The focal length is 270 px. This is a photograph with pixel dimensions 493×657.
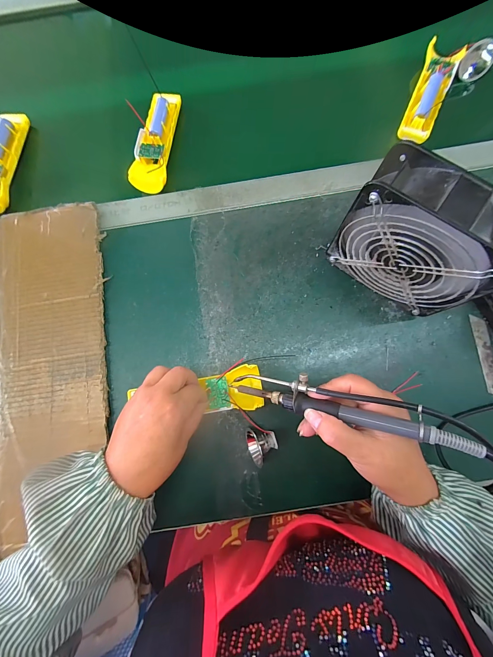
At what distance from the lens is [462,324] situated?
347 millimetres

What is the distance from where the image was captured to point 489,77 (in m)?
0.906

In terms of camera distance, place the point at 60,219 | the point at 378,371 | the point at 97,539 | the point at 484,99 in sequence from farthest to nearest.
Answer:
the point at 484,99
the point at 60,219
the point at 378,371
the point at 97,539

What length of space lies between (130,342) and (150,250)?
0.131 metres

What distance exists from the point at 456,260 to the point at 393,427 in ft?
0.503

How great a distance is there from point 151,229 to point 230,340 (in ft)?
0.649

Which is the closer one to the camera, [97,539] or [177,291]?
[97,539]

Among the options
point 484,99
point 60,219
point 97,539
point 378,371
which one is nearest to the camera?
point 97,539

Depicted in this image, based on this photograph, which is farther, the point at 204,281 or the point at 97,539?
the point at 204,281

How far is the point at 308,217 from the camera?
0.376 meters

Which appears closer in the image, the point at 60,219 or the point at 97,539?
the point at 97,539

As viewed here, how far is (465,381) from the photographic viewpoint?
0.335m

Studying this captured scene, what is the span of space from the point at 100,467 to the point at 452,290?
0.360 m

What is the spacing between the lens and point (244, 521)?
324 mm

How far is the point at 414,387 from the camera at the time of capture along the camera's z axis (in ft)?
1.099

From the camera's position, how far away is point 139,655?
19.4cm

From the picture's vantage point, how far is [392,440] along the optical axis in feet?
0.700

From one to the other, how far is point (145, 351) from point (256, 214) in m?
0.243

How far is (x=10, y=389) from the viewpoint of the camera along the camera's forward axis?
1.125ft

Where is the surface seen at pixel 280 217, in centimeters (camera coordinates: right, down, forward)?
(4.8, -15.6, 37.7)

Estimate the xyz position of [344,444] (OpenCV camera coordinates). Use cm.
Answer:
(7.9, 9.4, 21.6)

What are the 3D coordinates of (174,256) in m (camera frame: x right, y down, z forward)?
(-0.101, -0.101, 0.376)

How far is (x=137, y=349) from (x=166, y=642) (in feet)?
0.890
